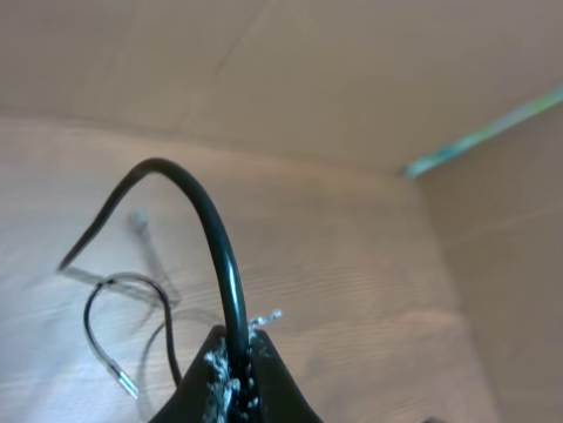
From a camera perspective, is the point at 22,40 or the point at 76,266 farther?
the point at 76,266

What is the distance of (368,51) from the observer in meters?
0.61

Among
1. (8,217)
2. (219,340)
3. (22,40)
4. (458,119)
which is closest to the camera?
(219,340)

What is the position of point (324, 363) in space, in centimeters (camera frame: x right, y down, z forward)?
(7.6, 27.6, 69.9)

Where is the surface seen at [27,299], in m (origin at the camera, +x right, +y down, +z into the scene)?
(-0.324, 0.112, 0.455)

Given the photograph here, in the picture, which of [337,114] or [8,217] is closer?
[8,217]

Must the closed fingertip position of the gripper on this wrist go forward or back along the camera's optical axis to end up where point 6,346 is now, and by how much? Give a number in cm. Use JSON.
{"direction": "forward", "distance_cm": 33.0}

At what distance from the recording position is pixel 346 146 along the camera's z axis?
890 mm

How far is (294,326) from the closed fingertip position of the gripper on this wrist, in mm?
622

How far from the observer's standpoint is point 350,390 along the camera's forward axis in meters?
0.71

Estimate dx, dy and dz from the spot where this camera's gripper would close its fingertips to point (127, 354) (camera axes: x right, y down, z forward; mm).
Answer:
(-202, 162, 409)

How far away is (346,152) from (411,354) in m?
0.47

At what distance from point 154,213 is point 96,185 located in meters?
0.10

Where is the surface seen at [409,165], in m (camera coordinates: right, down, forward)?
(0.348, -0.127, 1.079)

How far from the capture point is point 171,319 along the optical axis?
1.836 ft

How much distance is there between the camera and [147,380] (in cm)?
50.7

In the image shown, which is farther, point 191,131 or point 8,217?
point 191,131

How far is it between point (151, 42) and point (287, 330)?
0.51 m

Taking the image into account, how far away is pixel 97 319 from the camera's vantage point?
0.50 metres

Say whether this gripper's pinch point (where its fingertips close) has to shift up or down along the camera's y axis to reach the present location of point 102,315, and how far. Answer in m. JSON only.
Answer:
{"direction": "down", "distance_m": 0.109}

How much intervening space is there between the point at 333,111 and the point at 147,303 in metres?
0.48

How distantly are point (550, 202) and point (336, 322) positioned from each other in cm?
55.9

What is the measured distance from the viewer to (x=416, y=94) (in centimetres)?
75.7

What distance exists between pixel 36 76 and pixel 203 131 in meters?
0.29

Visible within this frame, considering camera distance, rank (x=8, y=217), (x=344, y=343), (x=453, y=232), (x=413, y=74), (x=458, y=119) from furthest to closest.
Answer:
(x=453, y=232) > (x=458, y=119) > (x=344, y=343) > (x=413, y=74) > (x=8, y=217)

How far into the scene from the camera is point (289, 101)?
0.68m

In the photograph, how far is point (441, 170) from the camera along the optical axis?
43.03 inches
